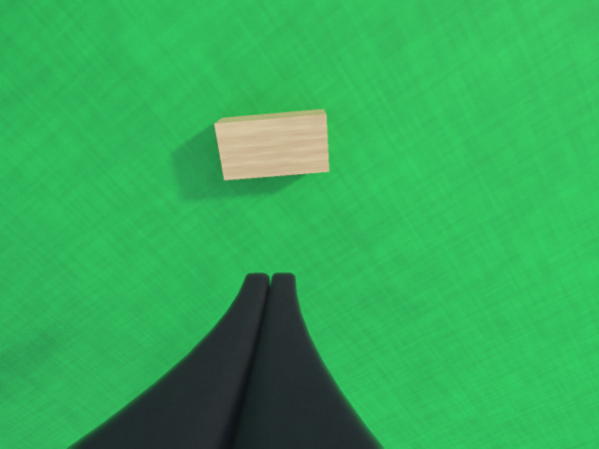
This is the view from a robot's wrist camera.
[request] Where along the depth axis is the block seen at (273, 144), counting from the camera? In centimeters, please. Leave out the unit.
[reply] 14.7
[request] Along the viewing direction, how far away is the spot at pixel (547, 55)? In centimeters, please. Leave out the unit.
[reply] 14.9
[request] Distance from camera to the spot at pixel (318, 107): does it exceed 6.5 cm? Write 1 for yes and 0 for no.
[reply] 1
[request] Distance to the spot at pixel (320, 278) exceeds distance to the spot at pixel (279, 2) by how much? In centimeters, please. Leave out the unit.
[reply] 5.2
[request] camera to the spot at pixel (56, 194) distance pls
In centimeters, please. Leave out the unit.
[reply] 17.3
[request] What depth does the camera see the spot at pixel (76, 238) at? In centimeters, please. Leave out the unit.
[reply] 18.2
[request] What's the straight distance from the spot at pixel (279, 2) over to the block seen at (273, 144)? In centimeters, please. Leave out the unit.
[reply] 5.4
